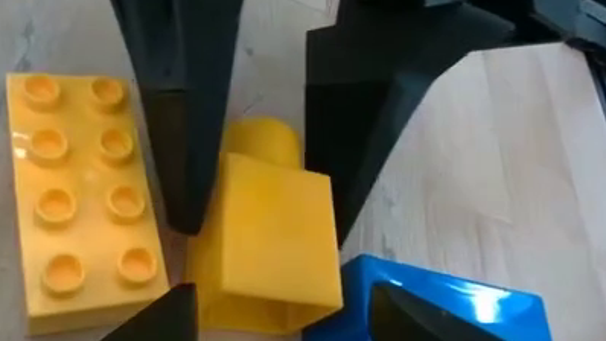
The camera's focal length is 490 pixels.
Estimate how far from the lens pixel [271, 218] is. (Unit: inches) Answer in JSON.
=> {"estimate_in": 4.7}
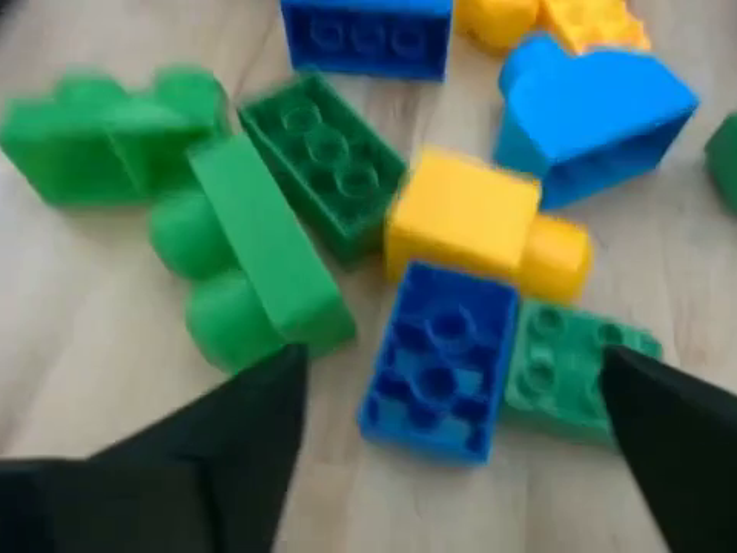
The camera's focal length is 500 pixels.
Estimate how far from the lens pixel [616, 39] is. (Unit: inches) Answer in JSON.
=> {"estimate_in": 7.3}
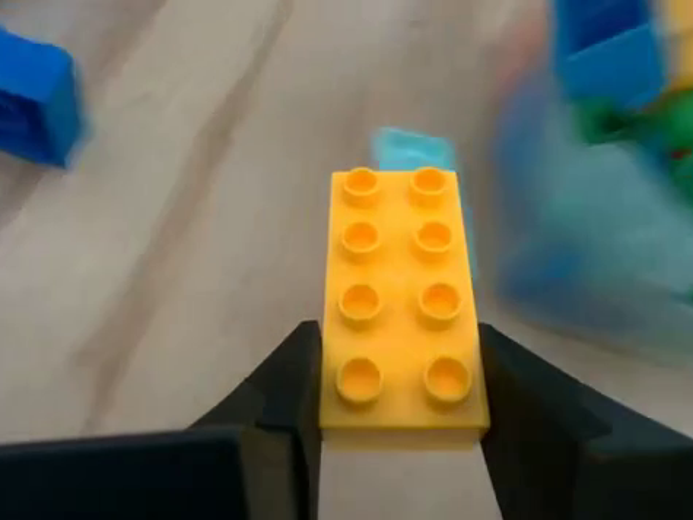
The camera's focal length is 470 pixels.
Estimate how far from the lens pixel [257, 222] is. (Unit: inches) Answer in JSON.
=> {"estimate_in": 6.5}
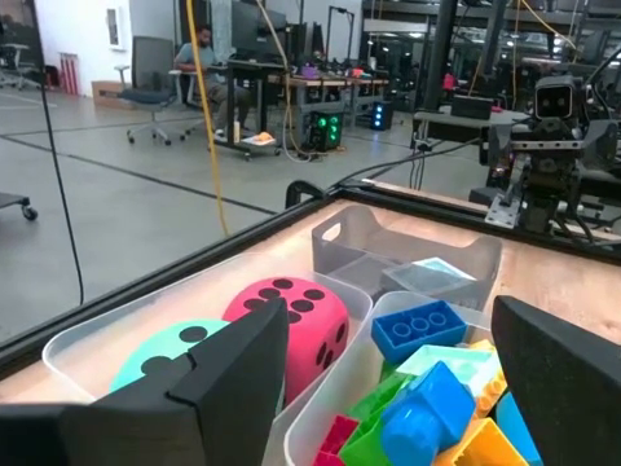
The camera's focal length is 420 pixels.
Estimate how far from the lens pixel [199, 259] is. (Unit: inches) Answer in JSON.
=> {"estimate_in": 20.9}
